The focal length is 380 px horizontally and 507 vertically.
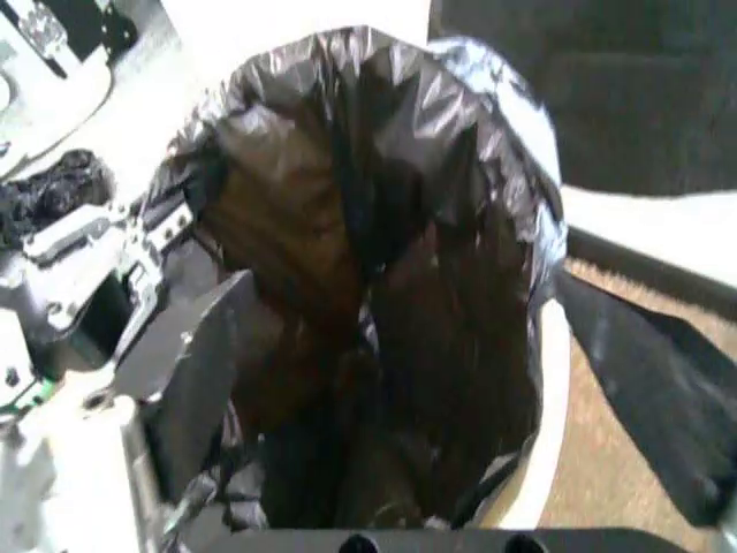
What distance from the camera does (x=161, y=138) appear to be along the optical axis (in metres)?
0.897

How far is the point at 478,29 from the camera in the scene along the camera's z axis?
0.318 meters

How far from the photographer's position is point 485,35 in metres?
0.317

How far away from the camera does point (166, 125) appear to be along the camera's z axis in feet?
2.992

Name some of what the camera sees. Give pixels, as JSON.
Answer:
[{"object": "trash bin", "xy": [551, 421]}]
